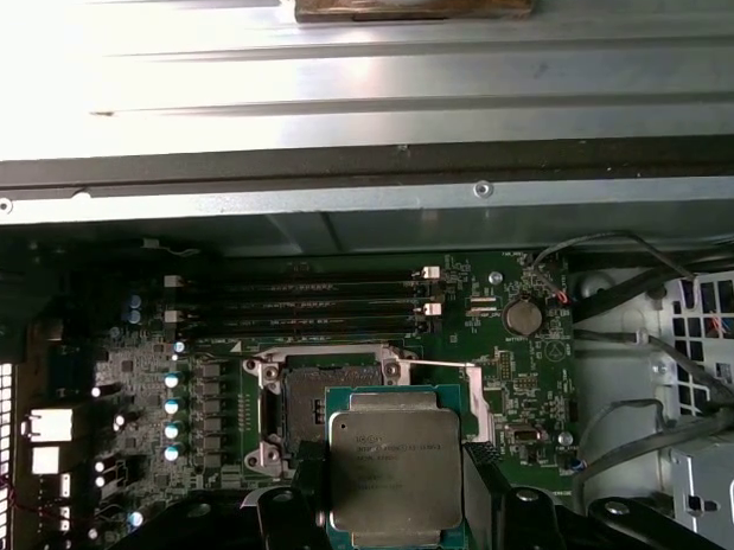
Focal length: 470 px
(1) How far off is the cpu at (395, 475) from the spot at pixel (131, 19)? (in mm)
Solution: 331 mm
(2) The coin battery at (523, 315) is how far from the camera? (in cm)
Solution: 27.1 cm
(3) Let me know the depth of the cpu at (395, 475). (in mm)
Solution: 149 mm
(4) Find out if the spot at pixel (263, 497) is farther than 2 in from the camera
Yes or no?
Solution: yes
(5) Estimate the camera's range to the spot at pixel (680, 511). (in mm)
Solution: 194 mm
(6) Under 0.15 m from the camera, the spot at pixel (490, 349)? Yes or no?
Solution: no
